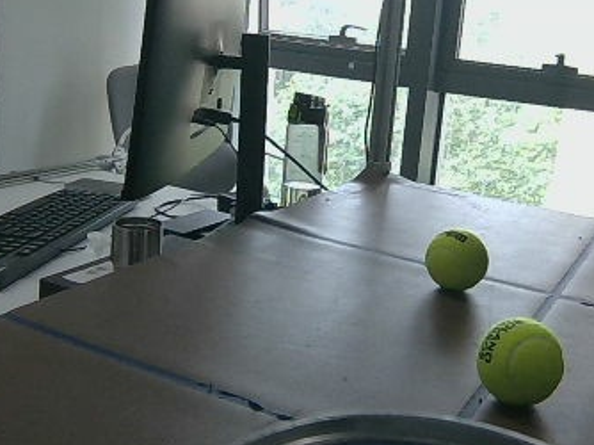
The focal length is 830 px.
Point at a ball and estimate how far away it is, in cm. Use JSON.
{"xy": [518, 353], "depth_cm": 62.9}
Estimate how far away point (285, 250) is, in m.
0.974
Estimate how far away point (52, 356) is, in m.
0.655
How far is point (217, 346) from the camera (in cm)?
70.2
